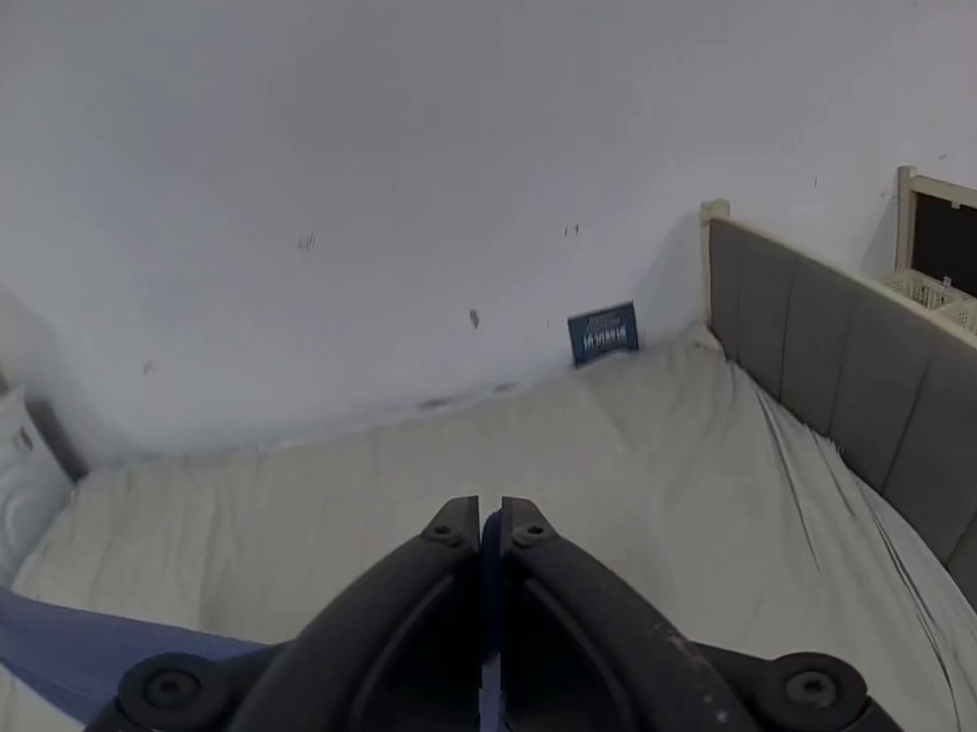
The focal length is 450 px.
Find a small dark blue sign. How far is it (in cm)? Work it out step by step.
Pixel: (596, 333)
Edge pixels: (571, 342), (637, 325)
Apparent size = sqrt((637 - 571)**2 + (342 - 325)**2) = 68 px
Physical size ~ 17.6 cm
Depth = focal length * physical size / apparent size = 450 * 17.6 / 68 = 116.5 cm
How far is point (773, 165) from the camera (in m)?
1.00
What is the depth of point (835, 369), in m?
0.56
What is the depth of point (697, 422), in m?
0.77
